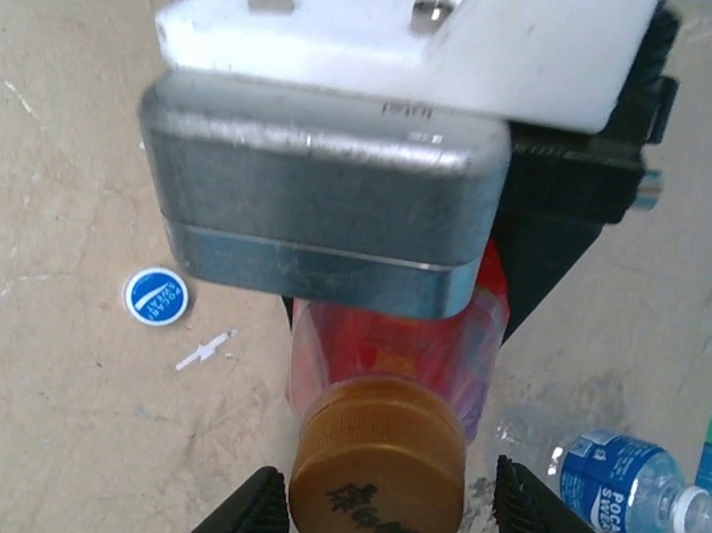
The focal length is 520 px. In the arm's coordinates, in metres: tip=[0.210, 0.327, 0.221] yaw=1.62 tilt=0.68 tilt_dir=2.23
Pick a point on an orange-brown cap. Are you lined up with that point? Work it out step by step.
Orange-brown cap: at (376, 487)
Spot straight below the gripper: (390, 491)
Error right in the image ≈ -0.006 m
Error up in the image ≈ 0.004 m
Image right, in the arm's axes = (cos(yaw), sin(yaw)) = (cos(1.62), sin(1.62)) = (-0.049, 0.999)
Image up, in the arm's axes = (-sin(yaw), cos(yaw)) = (-0.999, -0.049)
Move = error right × image right + error up × image up = -0.006 × (-0.049, 0.999) + 0.004 × (-0.999, -0.049) = (-0.004, -0.006) m
Target = tip + move = (0.210, 0.327) + (-0.004, -0.006) = (0.206, 0.321) m
Distance to move = √((-0.004)² + (-0.006)²) = 0.007 m
Lined up (within 0.02 m)? 0.007 < 0.02, so yes
